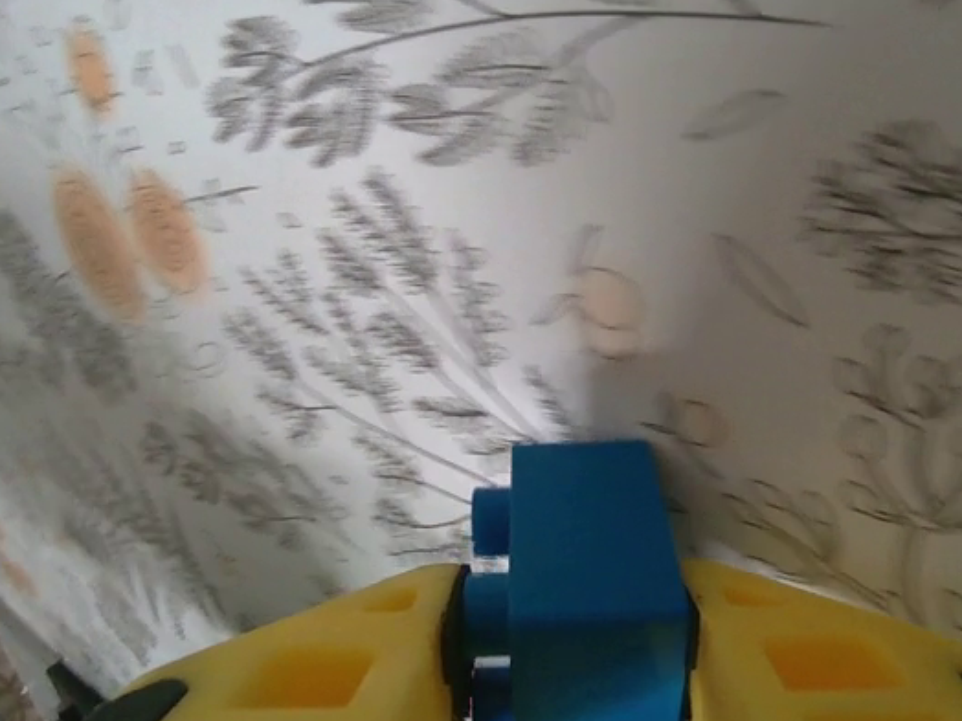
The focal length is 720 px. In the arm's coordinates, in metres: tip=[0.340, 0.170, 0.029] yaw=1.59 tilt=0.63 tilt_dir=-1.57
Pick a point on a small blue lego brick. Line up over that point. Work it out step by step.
Small blue lego brick: pixel (586, 589)
Going straight down, the gripper lands at: (570, 595)
Gap right in the picture ≈ 0.006 m
Gap up in the picture ≈ 0.010 m
Picture right, in the arm's axes = (cos(yaw), sin(yaw)) = (cos(1.59), sin(1.59)) = (-0.019, 1.000)
Picture up, in the arm's axes = (-sin(yaw), cos(yaw)) = (-1.000, -0.019)
Move = gap right × picture right + gap up × picture up = 0.006 × (-0.019, 1.000) + 0.010 × (-1.000, -0.019) = (-0.010, 0.006) m
New position = tip + move = (0.340, 0.170) + (-0.010, 0.006) = (0.330, 0.176) m
Distance to move = √((-0.010)² + 0.006²) = 0.012 m
Already lined up (within 0.02 m)? 0.012 < 0.02, so yes
